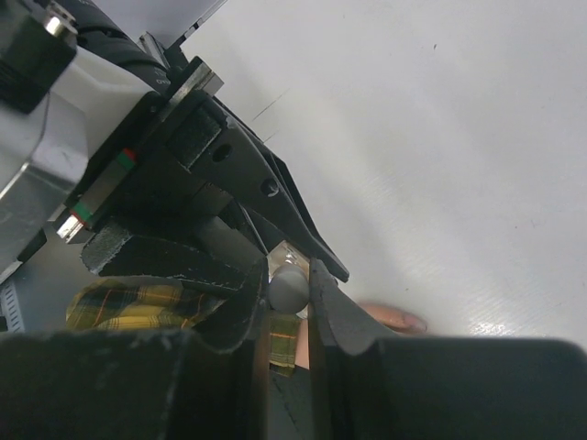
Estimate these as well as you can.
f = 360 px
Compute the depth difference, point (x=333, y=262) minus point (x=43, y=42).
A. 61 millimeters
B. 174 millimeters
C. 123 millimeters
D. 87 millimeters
C
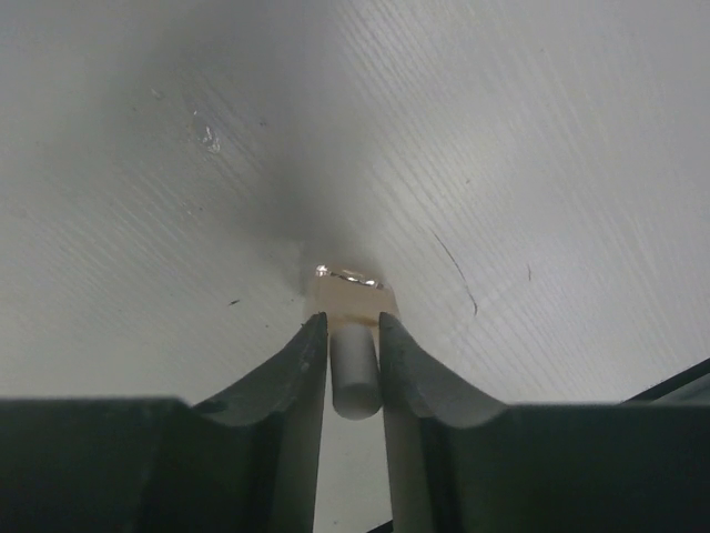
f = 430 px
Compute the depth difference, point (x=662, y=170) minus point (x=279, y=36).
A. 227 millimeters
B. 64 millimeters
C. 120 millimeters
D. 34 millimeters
D
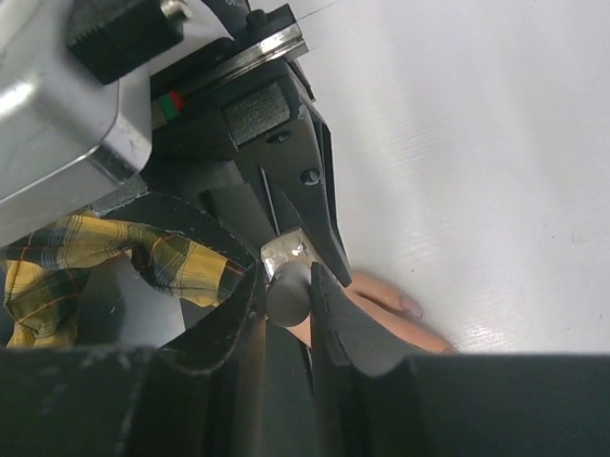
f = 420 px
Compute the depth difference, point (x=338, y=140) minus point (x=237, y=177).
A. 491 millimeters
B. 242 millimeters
B
